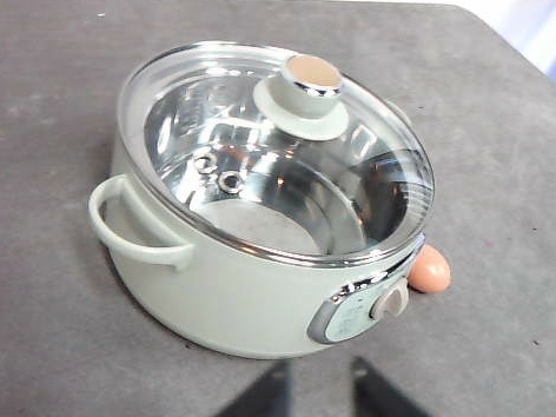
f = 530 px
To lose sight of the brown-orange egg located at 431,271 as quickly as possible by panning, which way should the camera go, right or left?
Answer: Left
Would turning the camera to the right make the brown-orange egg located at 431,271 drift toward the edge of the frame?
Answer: No
